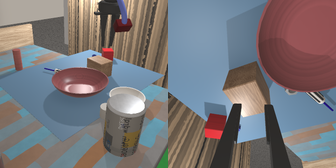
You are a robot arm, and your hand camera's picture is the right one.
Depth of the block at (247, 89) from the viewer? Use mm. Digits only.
194
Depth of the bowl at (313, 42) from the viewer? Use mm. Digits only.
199
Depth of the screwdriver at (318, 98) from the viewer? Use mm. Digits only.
258
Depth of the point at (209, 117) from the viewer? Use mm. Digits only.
325
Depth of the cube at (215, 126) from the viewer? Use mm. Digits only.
310
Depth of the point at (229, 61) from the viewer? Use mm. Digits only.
232
